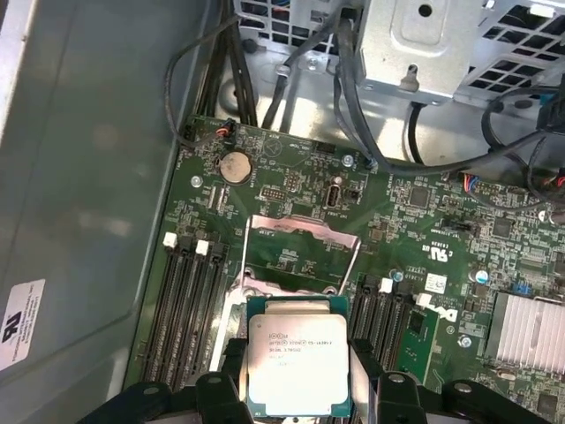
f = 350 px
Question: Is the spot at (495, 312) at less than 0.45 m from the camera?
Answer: Yes

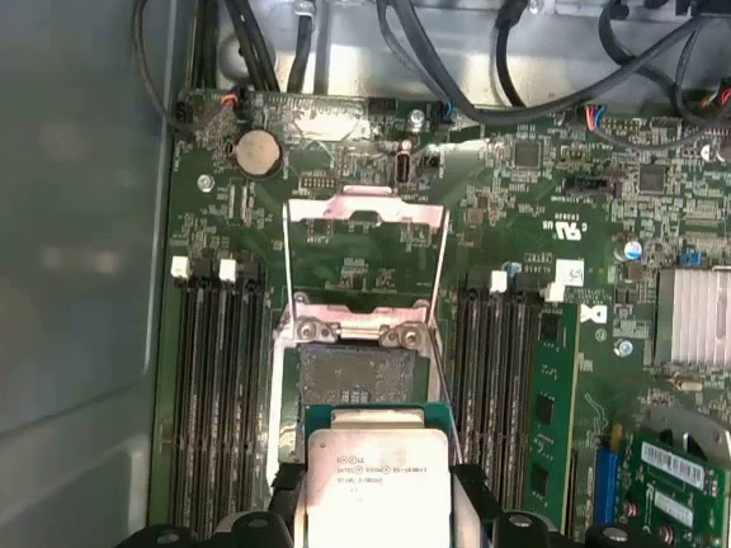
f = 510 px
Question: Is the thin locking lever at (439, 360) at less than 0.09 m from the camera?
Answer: No

